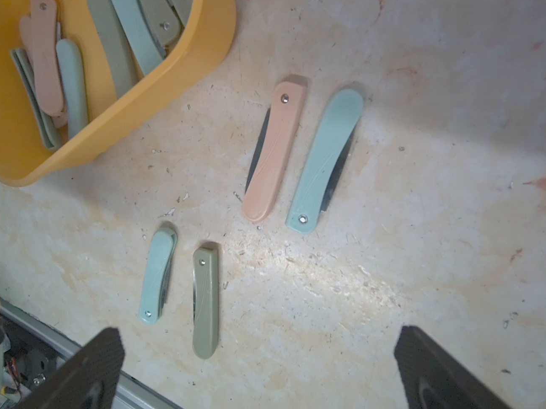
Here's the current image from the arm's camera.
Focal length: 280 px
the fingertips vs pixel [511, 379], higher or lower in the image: Higher
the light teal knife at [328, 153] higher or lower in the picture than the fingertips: Higher
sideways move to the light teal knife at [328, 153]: Right by 4 cm
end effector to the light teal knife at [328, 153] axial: 11 cm
